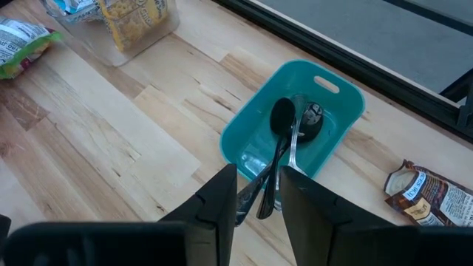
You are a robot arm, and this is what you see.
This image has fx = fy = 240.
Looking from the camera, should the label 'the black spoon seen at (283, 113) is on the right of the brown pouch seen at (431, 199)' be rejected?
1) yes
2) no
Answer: 1)
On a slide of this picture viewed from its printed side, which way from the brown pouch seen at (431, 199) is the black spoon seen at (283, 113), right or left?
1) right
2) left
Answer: 2)
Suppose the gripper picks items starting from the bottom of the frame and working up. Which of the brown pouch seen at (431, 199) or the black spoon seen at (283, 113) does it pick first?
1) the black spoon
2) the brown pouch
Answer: 2)
